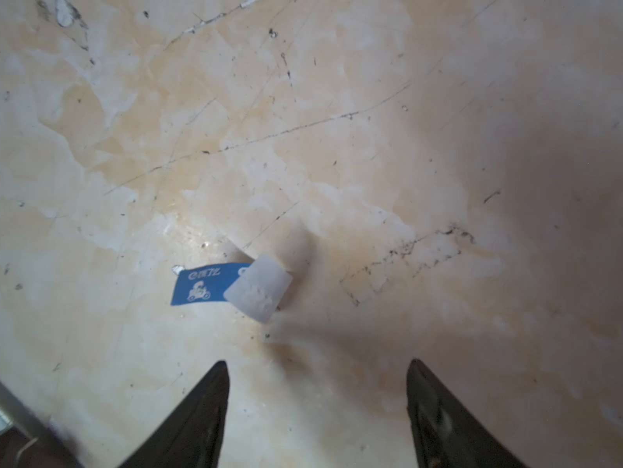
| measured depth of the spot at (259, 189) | 4.7 in |
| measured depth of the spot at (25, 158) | 5.1 in |
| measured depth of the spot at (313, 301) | 4.7 in |
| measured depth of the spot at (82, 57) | 4.9 in |
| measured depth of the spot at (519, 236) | 4.3 in |
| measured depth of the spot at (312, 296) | 4.7 in |
